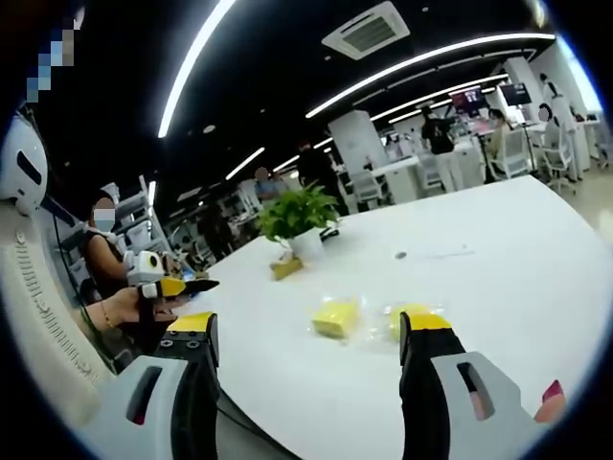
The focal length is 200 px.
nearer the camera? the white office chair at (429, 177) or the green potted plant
The green potted plant
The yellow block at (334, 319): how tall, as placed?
1.6 in
